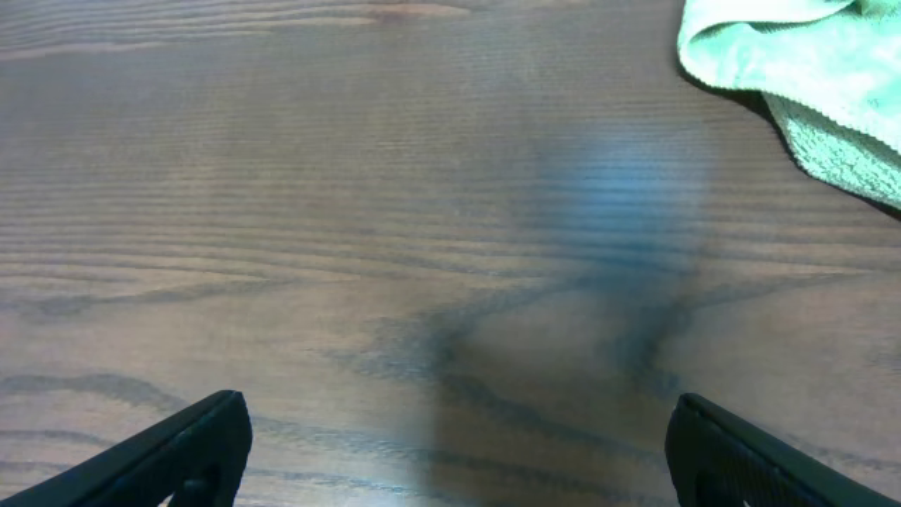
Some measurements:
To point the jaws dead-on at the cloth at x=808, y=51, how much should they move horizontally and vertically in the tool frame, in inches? Right: 7.3 in / up: 2.5 in
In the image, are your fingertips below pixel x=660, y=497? No
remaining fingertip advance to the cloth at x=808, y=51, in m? 0.186 m
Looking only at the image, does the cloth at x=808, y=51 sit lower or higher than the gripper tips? Higher
